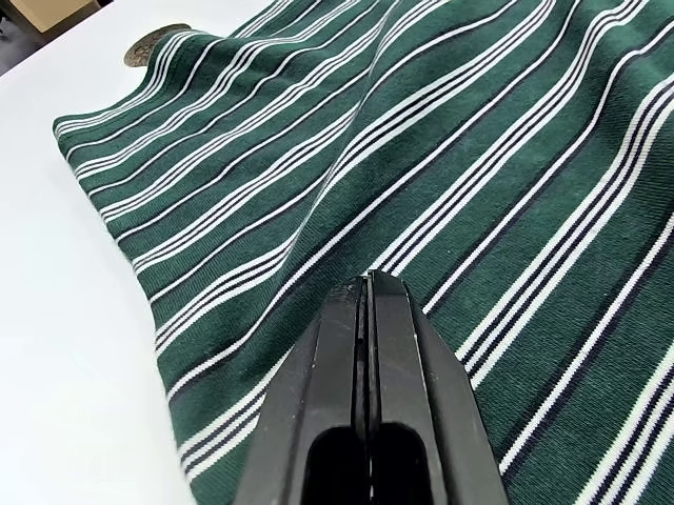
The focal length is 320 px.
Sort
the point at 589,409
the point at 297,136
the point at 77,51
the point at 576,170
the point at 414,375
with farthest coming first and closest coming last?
the point at 77,51
the point at 297,136
the point at 576,170
the point at 589,409
the point at 414,375

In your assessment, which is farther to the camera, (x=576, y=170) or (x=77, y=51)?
(x=77, y=51)

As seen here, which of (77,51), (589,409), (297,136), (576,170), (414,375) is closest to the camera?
(414,375)

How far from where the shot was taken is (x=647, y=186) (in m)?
0.113

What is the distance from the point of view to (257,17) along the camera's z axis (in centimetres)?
25.0

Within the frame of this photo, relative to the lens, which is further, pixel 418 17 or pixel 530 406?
pixel 418 17

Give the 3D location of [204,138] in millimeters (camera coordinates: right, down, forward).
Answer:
(-81, -76, 183)

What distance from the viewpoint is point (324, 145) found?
156 mm

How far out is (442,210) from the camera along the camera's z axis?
0.383ft

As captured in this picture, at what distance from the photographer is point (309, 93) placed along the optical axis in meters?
0.189

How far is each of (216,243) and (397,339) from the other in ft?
0.325

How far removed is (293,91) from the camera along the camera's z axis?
0.193m

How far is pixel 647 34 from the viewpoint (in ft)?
0.461

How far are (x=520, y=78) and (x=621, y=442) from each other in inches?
5.87

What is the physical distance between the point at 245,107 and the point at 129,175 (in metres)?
0.078

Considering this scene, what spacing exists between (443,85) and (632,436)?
143 millimetres

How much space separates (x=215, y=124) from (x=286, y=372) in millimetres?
180

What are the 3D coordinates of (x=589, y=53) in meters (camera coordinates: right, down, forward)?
(0.112, -0.101, 0.145)

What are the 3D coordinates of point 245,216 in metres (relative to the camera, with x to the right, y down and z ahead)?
(-0.044, -0.024, 0.140)

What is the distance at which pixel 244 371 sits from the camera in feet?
0.333

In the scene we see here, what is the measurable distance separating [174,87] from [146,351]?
18.1 cm

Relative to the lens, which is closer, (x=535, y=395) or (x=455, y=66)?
(x=535, y=395)

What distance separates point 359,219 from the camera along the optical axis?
4.56 inches
